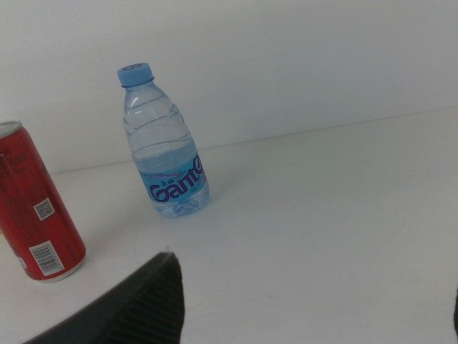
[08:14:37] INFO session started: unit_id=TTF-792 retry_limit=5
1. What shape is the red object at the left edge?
A cylinder
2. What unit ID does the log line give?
The log line gives the unit ID as TTF-792.
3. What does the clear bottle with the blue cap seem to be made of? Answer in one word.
Plastic
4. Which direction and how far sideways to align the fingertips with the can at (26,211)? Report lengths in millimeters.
Relative to the jaws, the side-to-side position of the can at (26,211) is 249 mm to the left.
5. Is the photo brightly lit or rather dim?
The photo is rather dim, with a greyish look overall.
